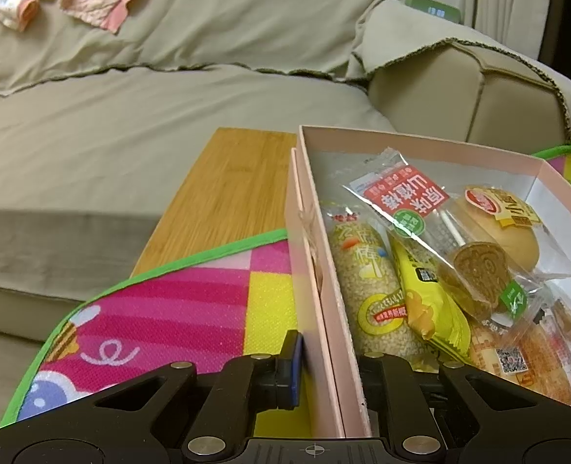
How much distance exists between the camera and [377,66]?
0.634 m

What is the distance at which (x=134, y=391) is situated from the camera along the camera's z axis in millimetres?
77

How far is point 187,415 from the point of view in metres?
0.078

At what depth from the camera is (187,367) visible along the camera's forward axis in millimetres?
89

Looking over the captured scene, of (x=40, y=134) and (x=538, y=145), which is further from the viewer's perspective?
(x=40, y=134)

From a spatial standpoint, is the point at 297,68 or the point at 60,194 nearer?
the point at 60,194

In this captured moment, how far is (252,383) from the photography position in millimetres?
84

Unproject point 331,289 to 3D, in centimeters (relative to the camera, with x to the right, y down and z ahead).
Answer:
(1.5, 1.8, 11.4)

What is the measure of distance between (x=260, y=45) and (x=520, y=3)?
640 mm

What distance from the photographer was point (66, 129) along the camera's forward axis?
21.13 inches

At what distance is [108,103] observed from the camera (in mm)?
615

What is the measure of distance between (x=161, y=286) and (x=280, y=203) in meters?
0.122

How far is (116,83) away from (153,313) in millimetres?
741

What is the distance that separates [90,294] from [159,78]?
506mm

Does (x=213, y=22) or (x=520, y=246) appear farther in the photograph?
(x=213, y=22)

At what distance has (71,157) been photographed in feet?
1.566

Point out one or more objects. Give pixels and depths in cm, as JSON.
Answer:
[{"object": "beige sofa", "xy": [118, 124], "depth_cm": 54.5}, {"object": "red-labelled lollipop pack", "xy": [415, 207], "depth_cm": 16.6}, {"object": "bun", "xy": [503, 231], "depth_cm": 17.9}, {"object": "yellow packet", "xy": [425, 300], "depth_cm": 13.2}, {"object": "sesame bar", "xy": [373, 280], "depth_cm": 15.1}]

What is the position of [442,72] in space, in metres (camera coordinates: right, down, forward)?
(0.208, -0.220, 0.430)
